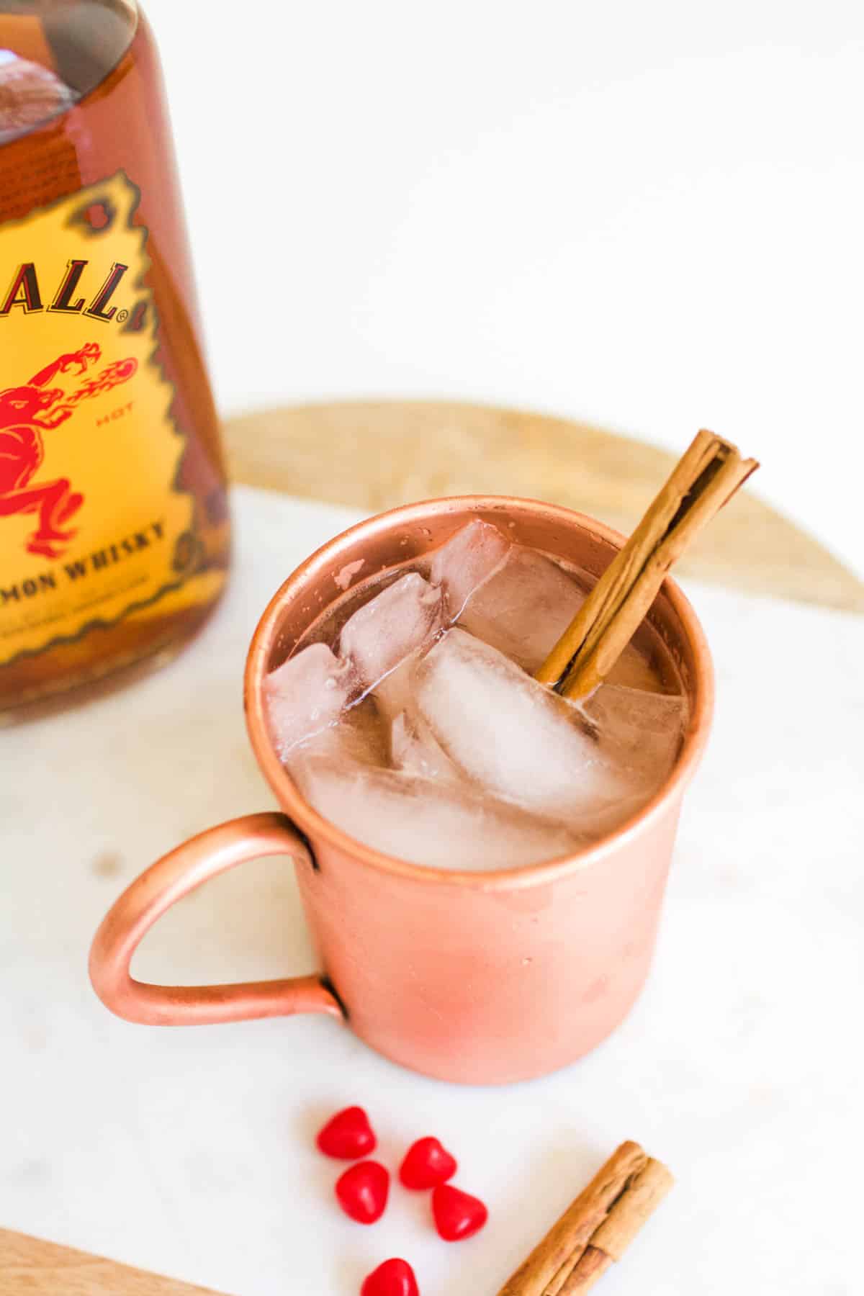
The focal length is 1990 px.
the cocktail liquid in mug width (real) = 81 millimeters.
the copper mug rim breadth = 85 millimeters.
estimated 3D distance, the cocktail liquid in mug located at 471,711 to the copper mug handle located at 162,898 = 70 millimeters.
